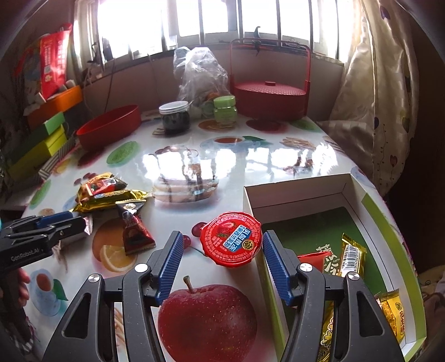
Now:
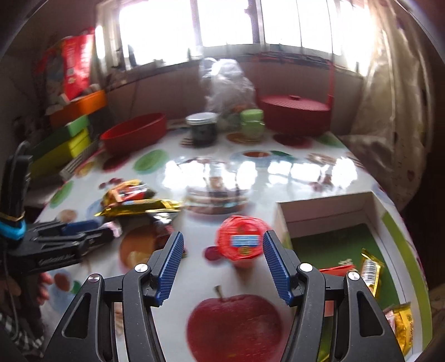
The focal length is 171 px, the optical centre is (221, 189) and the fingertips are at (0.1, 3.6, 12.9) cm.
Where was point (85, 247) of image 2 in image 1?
[54, 240]
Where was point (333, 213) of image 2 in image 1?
[309, 196]
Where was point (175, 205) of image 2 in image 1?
[144, 195]
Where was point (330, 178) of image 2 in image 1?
[306, 162]
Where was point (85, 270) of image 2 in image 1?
[63, 268]
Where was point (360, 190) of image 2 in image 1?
[337, 172]
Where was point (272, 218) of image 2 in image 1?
[242, 203]
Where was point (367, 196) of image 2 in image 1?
[345, 179]
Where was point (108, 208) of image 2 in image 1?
[80, 203]
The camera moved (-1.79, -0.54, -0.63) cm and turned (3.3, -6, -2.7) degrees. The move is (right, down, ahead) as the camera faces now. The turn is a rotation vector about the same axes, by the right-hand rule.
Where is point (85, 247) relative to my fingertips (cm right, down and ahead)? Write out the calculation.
Same point in image 1: (54, 240)
Lens distortion: too large to triangulate
Depth ≈ 12.7 cm
Right of the camera ≈ -14.1 cm
Down from the camera ≈ 6.0 cm
Offset = (right, down, depth) − fingertips = (-14.1, 6.0, 12.7) − (0.1, 3.6, 12.9) = (-14.2, 2.4, -0.2) cm
Would closing now pinch that exact spot? no
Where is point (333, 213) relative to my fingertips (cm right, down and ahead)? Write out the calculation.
Same point in image 1: (309, 196)
Lens distortion: too large to triangulate
Depth ≈ 18.7 cm
Right of the camera ≈ 14.6 cm
Down from the camera ≈ 3.1 cm
Offset = (right, down, depth) − fingertips = (14.6, 3.1, 18.7) − (0.1, 3.6, 12.9) = (14.5, -0.5, 5.8) cm
Would closing now pinch that exact spot? no
